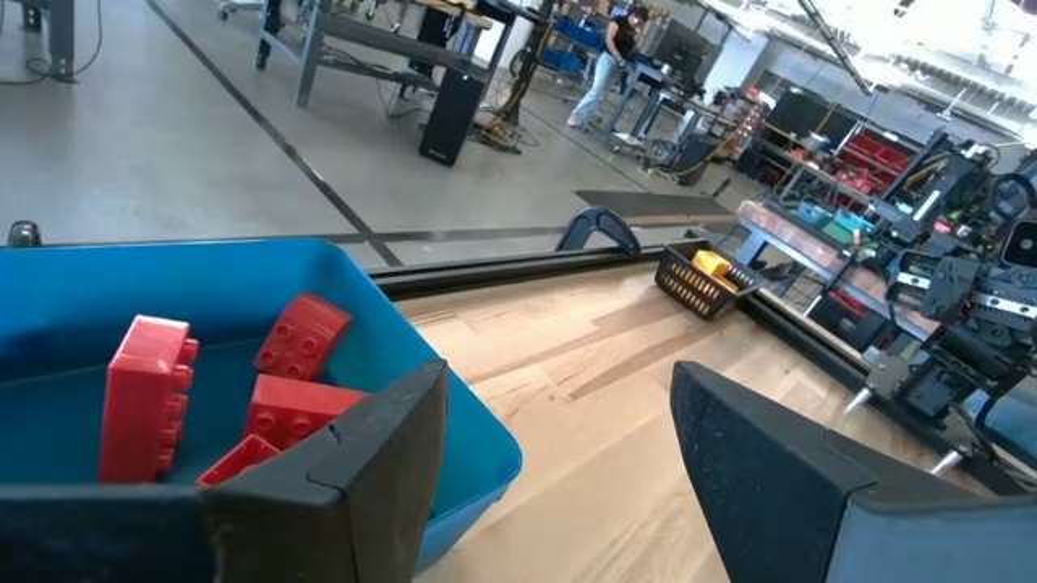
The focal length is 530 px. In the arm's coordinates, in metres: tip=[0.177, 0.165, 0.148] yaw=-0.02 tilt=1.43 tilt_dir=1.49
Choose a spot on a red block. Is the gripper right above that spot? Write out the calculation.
Red block: at (149, 370)
Where the gripper would land: below the picture
Gap right in the picture ≈ -0.114 m
Gap up in the picture ≈ 0.063 m
Picture right, in the arm's axes = (cos(yaw), sin(yaw)) = (cos(-0.02), sin(-0.02)) = (1.000, -0.020)
Picture up, in the arm's axes = (-sin(yaw), cos(yaw)) = (0.020, 1.000)
Move = gap right × picture right + gap up × picture up = -0.114 × (1.000, -0.020) + 0.063 × (0.020, 1.000) = (-0.113, 0.065) m
Target = tip + move = (0.177, 0.165) + (-0.113, 0.065) = (0.064, 0.230) m
Distance to move = √((-0.113)² + 0.065²) = 0.130 m
Lined up (within 0.02 m)? 0.130 ≥ 0.02, so no
